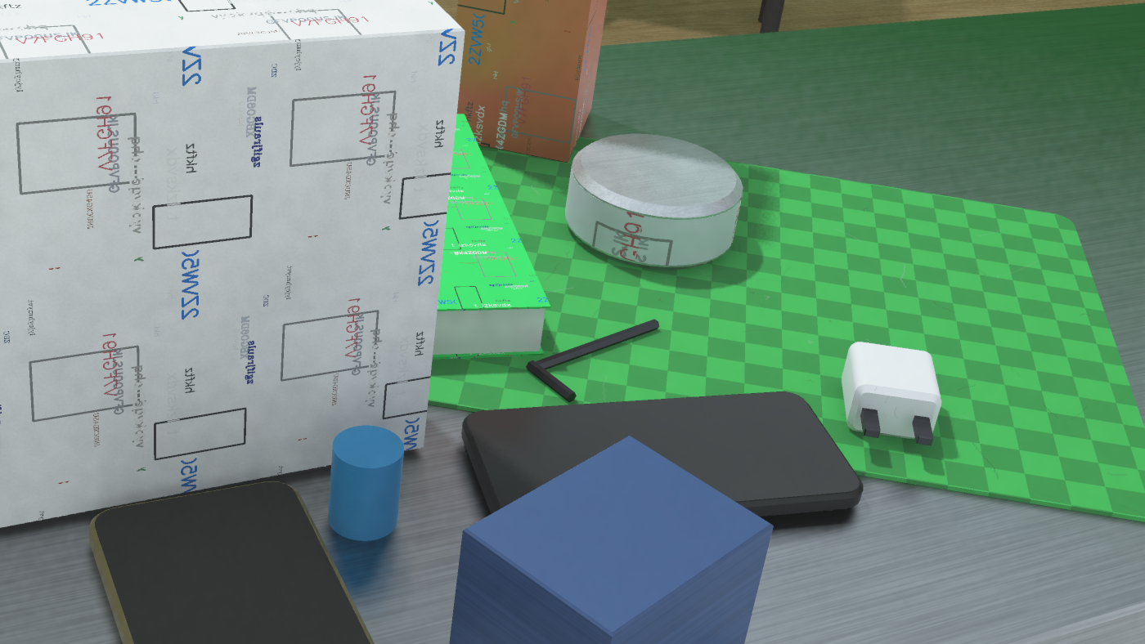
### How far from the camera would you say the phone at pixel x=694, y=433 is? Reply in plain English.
Along the camera's viewing axis, the phone at pixel x=694, y=433 is 66.5 cm out.

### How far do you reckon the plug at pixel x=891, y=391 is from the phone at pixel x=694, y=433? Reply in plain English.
The plug at pixel x=891, y=391 and the phone at pixel x=694, y=433 are 8.6 cm apart.

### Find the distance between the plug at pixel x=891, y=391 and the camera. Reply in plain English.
Measured from the camera, the plug at pixel x=891, y=391 is 68.3 cm away.

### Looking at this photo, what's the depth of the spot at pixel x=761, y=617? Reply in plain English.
The estimated depth of the spot at pixel x=761, y=617 from the camera is 59.1 cm.

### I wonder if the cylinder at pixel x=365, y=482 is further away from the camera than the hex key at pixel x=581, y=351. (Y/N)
N

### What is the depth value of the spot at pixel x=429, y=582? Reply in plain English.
The estimated depth of the spot at pixel x=429, y=582 from the camera is 58.4 cm.

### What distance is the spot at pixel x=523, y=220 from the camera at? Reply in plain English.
In this image, the depth of the spot at pixel x=523, y=220 is roughly 81.7 cm.

